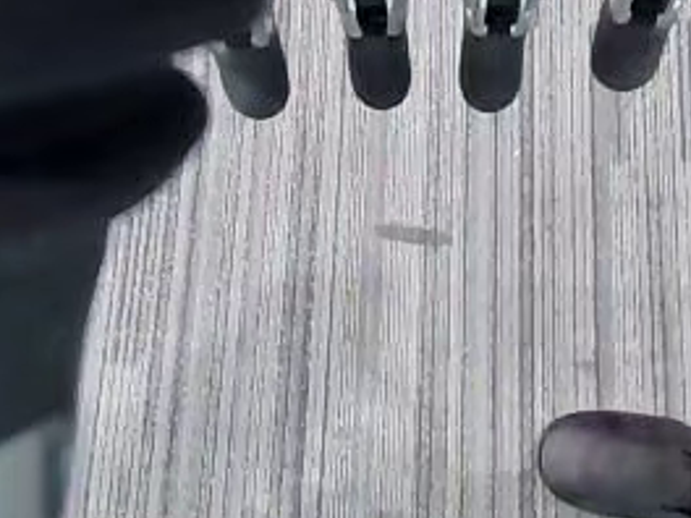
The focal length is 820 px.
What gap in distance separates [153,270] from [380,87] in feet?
1.556

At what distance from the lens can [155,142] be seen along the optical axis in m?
0.072

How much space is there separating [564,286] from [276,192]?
21.9 cm

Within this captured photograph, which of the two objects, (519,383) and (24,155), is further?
(519,383)

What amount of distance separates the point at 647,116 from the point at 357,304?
0.248m

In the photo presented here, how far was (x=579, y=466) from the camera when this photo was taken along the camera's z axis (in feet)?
1.762

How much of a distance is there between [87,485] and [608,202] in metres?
0.427

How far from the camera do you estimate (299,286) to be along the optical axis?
603 mm

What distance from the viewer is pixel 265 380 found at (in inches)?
23.86

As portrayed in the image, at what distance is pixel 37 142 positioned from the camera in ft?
0.203

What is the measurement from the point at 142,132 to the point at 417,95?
538 mm

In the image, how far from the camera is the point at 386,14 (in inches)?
6.11

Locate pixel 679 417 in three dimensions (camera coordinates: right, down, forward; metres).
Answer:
(0.221, 0.104, 0.549)

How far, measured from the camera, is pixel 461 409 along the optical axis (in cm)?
57.2

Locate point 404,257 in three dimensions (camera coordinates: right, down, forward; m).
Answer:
(0.042, -0.002, 0.586)

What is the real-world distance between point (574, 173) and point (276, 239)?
222 millimetres

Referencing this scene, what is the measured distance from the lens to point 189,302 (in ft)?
2.044

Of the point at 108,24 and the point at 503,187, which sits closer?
the point at 108,24

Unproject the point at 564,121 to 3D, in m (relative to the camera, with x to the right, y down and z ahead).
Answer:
(0.159, -0.100, 0.582)

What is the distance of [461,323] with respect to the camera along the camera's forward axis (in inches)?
22.62

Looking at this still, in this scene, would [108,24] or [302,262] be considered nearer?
[108,24]
